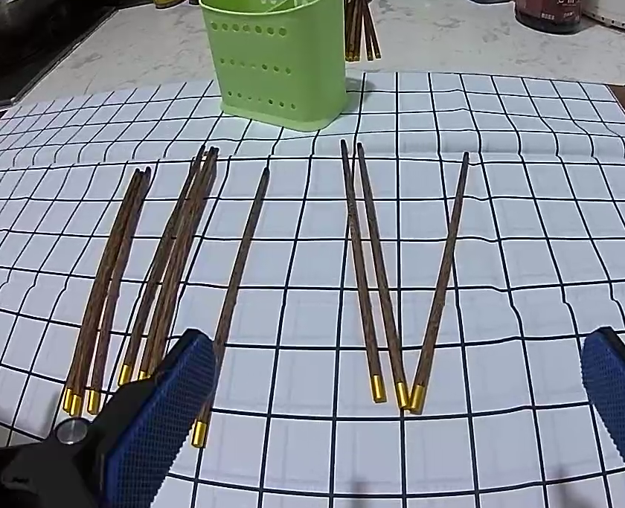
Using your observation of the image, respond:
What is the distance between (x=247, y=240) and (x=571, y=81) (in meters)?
0.451

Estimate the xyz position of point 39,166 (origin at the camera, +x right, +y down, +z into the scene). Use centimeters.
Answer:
(-33.6, -9.4, 47.8)

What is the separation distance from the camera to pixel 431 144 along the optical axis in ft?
1.357

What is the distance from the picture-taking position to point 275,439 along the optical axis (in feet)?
0.852

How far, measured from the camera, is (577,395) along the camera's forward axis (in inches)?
9.46

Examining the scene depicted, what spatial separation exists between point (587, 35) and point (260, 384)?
28.01 inches

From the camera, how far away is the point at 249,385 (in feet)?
0.935

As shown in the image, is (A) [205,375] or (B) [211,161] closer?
(A) [205,375]

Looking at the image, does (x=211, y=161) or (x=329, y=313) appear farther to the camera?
(x=211, y=161)

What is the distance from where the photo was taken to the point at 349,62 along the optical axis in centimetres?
56.2

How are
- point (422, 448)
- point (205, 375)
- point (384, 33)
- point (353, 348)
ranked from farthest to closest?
point (384, 33), point (353, 348), point (422, 448), point (205, 375)

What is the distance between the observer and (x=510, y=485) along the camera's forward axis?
216mm

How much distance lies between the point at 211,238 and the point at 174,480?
7.70 inches

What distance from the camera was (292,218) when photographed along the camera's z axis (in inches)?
14.85

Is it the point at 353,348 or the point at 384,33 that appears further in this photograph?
the point at 384,33

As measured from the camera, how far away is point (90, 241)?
391 millimetres

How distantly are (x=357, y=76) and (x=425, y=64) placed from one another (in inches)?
3.75

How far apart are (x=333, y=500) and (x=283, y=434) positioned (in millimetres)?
50

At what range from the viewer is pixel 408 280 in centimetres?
32.1

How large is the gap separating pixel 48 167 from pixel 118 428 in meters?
0.501

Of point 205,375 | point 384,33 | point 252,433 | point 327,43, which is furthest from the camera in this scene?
point 384,33

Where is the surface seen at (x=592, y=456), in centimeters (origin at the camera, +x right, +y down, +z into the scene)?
(15.6, 12.5, 21.3)

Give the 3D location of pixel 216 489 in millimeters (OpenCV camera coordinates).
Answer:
(-61, 138, 242)
